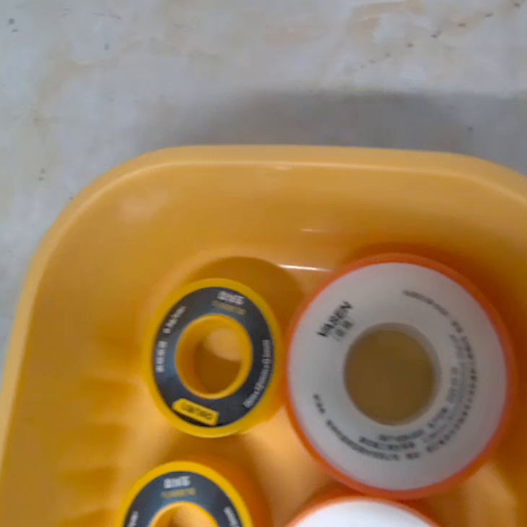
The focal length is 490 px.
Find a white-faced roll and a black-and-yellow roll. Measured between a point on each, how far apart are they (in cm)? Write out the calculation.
White-faced roll: pixel (400, 428), depth ≈ 15.2 cm
Black-and-yellow roll: pixel (216, 337), depth ≈ 18.5 cm
Difference across the image ≈ 6.3 cm
Depth difference = 18.5 − 15.2 = 3.3 cm
Straight-line distance = √(difference across the image² + depth difference²) = √(6.3² + 3.3²) = 7.1 cm
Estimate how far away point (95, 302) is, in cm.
16.6
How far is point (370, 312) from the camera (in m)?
0.159
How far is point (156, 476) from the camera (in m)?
0.172
